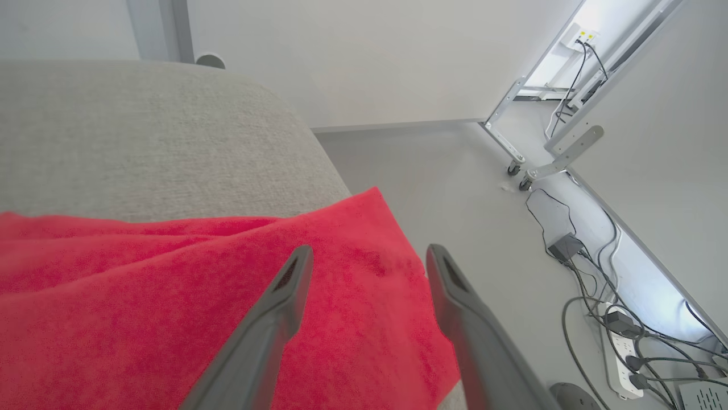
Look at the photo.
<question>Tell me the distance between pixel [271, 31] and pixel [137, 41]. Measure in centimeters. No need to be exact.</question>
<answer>18 cm</answer>
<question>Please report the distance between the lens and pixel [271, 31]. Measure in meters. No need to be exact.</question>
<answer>0.44 m</answer>
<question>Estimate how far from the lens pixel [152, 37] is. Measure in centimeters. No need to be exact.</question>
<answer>35 cm</answer>
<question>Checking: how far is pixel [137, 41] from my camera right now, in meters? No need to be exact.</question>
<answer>0.34 m</answer>
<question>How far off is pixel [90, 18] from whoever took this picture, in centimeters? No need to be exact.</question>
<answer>30 cm</answer>
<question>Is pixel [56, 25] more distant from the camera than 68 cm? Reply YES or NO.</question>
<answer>NO</answer>
